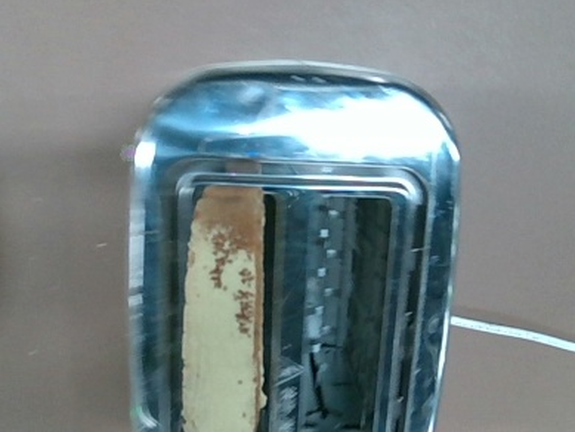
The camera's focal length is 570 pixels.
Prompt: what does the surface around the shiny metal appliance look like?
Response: plain, dull greyish-brown surface

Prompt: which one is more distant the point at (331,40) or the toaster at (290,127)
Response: The point at (331,40)

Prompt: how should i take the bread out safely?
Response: grip it gently by its top edge and lift straight up, without touching the metal, which may be hot.

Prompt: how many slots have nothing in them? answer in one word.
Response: one

